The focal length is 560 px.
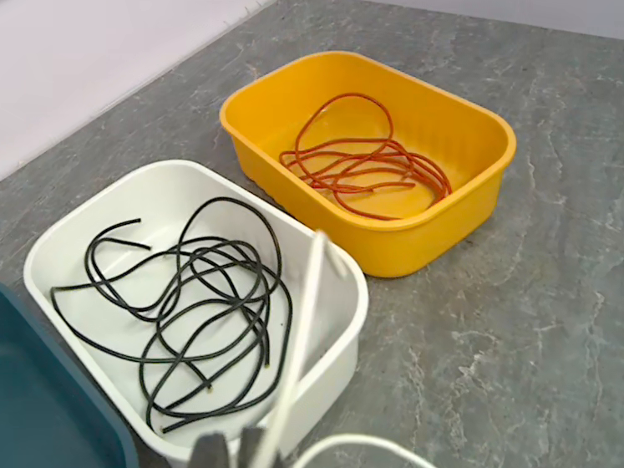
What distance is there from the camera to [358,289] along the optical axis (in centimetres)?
36.2

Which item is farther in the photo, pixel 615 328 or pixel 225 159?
pixel 225 159

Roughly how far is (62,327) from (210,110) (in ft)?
1.156

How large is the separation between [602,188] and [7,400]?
487 millimetres

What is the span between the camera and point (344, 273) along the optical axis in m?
0.383

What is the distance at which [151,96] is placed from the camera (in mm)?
693

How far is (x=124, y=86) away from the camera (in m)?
0.734

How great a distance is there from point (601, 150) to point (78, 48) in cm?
57.9

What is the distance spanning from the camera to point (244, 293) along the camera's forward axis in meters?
0.449

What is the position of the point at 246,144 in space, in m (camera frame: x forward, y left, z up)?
(0.480, 0.059, 0.074)

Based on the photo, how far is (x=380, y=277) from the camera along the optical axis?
45.4 cm

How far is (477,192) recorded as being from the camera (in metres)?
0.428

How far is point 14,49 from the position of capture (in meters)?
0.596

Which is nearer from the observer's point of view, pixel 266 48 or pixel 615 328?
pixel 615 328

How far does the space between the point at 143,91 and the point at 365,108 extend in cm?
30.8

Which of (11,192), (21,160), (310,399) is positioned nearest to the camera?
(310,399)

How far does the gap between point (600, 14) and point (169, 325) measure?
0.622m

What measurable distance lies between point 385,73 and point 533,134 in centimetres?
14.5

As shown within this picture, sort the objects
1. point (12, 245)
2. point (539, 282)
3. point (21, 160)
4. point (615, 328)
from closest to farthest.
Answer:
point (615, 328), point (539, 282), point (12, 245), point (21, 160)

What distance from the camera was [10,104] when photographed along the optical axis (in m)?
0.615

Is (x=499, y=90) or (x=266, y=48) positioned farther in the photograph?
(x=266, y=48)

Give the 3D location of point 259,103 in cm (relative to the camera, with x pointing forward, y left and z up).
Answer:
(56.1, 5.6, 12.6)

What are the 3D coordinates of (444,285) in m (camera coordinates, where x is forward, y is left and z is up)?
(0.444, -0.093, -0.031)
